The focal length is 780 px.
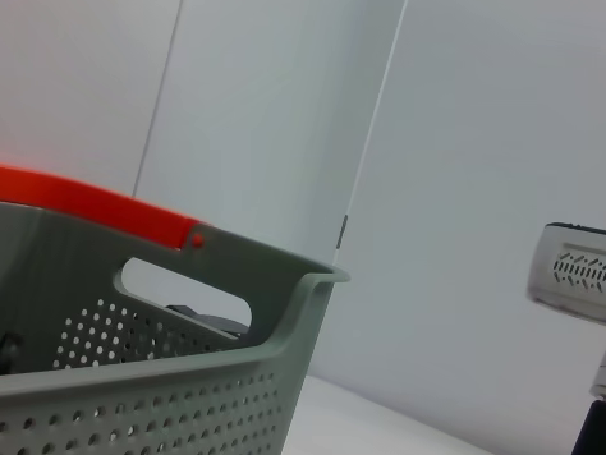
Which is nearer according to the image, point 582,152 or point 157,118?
point 157,118

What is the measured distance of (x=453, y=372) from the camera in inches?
35.83

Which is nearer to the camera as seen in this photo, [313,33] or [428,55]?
[313,33]

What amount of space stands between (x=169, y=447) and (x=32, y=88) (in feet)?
1.010

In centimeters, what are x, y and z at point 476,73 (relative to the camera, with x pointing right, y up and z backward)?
(20.1, 17.9, -91.0)

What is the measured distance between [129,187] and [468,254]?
43.7 centimetres

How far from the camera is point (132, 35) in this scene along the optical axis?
59.0 cm

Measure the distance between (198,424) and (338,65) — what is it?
59.9 cm

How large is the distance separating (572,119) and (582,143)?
0.096ft

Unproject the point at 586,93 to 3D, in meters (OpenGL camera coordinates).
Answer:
(0.308, 0.146, -0.862)

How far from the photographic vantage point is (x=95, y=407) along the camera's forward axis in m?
0.270

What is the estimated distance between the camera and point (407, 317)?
3.064 feet

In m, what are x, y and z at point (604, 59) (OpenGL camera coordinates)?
(0.325, 0.182, -0.856)

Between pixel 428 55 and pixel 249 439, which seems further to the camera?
pixel 428 55

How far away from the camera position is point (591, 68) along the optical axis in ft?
2.823

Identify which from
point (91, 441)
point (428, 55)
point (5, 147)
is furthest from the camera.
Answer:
point (428, 55)

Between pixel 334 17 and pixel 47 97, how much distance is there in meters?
0.384

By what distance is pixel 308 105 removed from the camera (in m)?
0.832

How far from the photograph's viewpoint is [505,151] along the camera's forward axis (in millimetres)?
894

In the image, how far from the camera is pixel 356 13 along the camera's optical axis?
867 millimetres

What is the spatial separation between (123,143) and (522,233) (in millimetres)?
479

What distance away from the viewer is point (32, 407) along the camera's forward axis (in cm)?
24.7

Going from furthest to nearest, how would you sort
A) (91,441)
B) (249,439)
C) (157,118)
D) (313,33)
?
(313,33), (157,118), (249,439), (91,441)
